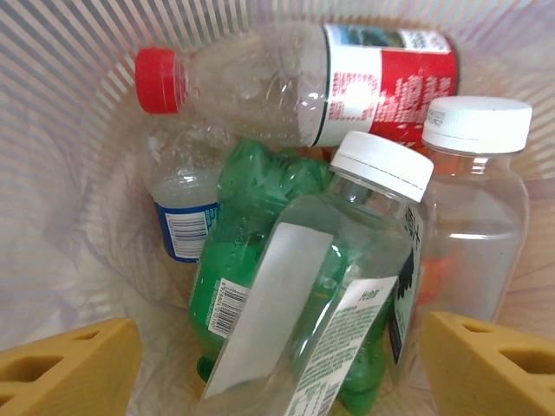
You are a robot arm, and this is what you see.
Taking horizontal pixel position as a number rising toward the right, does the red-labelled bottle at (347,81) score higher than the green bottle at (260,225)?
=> yes
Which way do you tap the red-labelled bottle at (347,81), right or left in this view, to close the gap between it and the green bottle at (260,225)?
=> left
